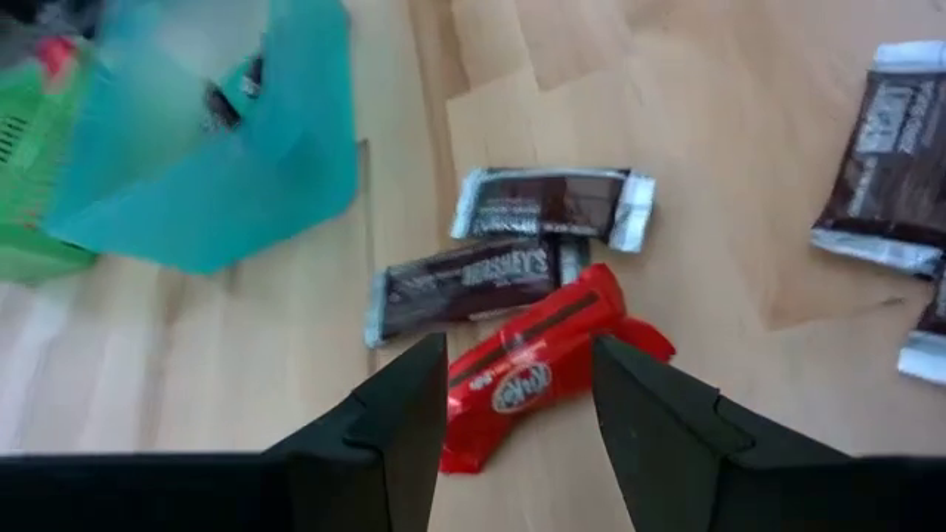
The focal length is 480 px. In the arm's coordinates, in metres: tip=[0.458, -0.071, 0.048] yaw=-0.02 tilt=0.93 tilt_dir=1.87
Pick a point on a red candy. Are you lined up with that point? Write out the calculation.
Red candy: pixel (523, 370)
Where the gripper would land if it went straight down: (560, 391)
Error right in the picture ≈ -0.008 m
Error up in the picture ≈ 0.005 m
Picture right, in the arm's axes = (cos(yaw), sin(yaw)) = (cos(-0.02), sin(-0.02)) = (1.000, -0.020)
Picture up, in the arm's axes = (-sin(yaw), cos(yaw)) = (0.020, 1.000)
Move = error right × picture right + error up × picture up = -0.008 × (1.000, -0.020) + 0.005 × (0.020, 1.000) = (-0.008, 0.005) m
New position = tip + move = (0.458, -0.071) + (-0.008, 0.005) = (0.450, -0.066) m
Distance to move = √((-0.008)² + 0.005²) = 0.009 m
Lined up (within 0.02 m)? 0.009 < 0.02, so yes
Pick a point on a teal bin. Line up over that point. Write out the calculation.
Teal bin: pixel (182, 194)
Where the gripper would land if it went straight down: (560, 391)
Error right in the picture ≈ -0.134 m
Error up in the picture ≈ 0.080 m
Picture right, in the arm's axes = (cos(yaw), sin(yaw)) = (cos(-0.02), sin(-0.02)) = (1.000, -0.020)
Picture up, in the arm's axes = (-sin(yaw), cos(yaw)) = (0.020, 1.000)
Move = error right × picture right + error up × picture up = -0.134 × (1.000, -0.020) + 0.080 × (0.020, 1.000) = (-0.132, 0.083) m
New position = tip + move = (0.458, -0.071) + (-0.132, 0.083) = (0.326, 0.012) m
Distance to move = √((-0.132)² + 0.083²) = 0.156 m
Lined up before the move (within 0.02 m)? 0.156 ≥ 0.02, so no
